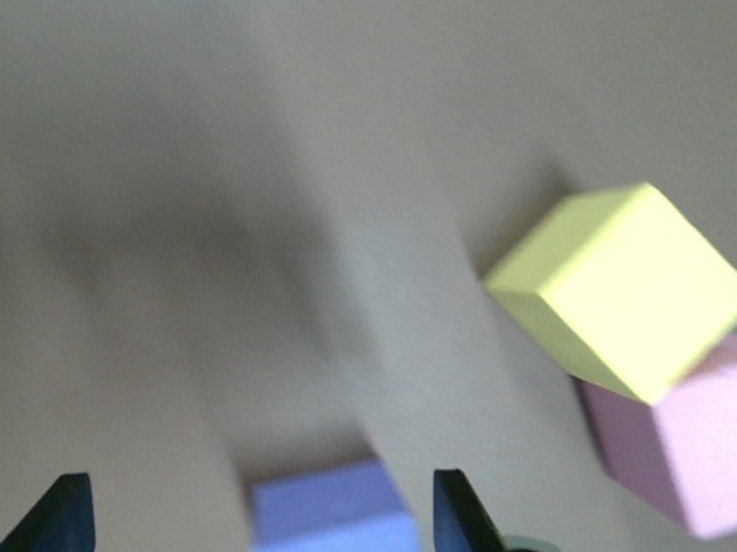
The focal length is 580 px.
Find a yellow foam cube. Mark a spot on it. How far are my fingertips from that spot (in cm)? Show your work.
Where the fingertips would meet: at (265, 480), depth ≈ 16.4 cm
Yellow foam cube: at (626, 296), depth ≈ 21.2 cm
Forward = object depth - fingertip depth = 21.2 - 16.4 = 4.8 cm
Right of the fingertips ≈ 13.0 cm
Down from the fingertips ≈ -5.0 cm
Straight-line distance = √(forward² + right² + down²) = √(4.8² + 13.0² + (-5.0)²) = 14.7 cm
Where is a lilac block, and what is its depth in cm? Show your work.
Pixel: (697, 454)
Edge pixels: (684, 381), (731, 532)
Span in the image = √((731 - 684)² + (532 - 381)²) = 158 px
Real span ≈ 5.9 cm
Distance = focal length · real span / span in the image = 580 · 5.9 / 158 = 21.7 cm
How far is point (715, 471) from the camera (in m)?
0.216
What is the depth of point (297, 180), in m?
0.269
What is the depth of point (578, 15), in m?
0.271
